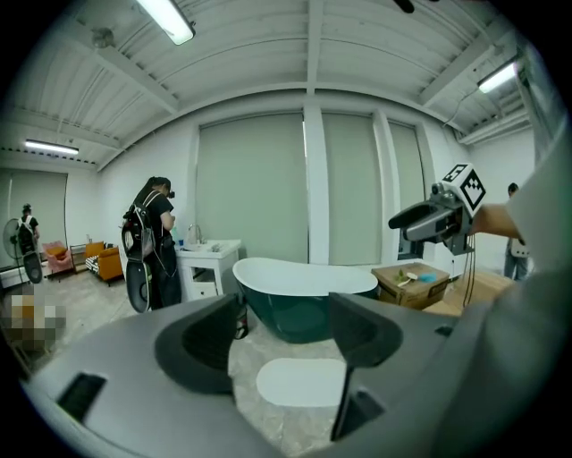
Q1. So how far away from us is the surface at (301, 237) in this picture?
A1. Looks like 5.5 ft.

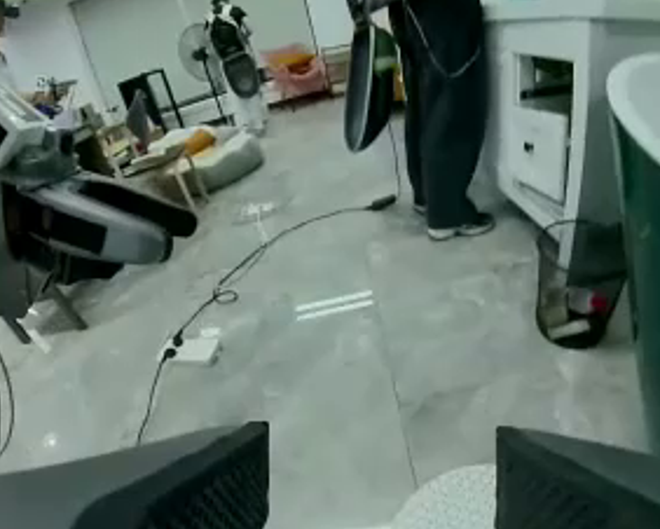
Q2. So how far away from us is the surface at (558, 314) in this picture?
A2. Looks like 2.6 ft.

